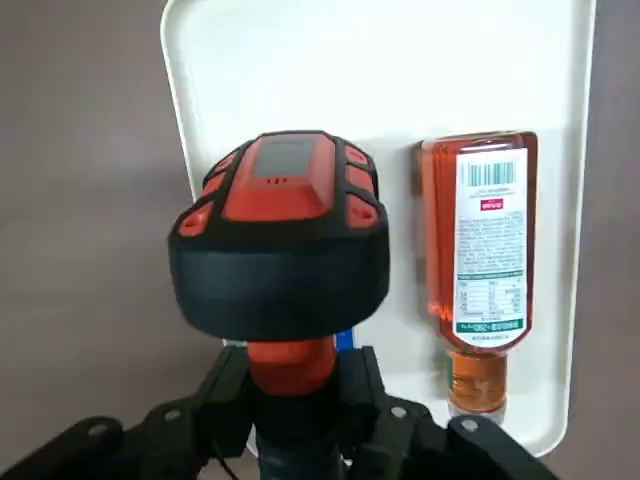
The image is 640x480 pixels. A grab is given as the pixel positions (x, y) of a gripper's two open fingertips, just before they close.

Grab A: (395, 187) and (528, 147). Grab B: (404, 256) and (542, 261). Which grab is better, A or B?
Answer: B

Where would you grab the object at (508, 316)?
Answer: [[402, 249], [544, 228]]

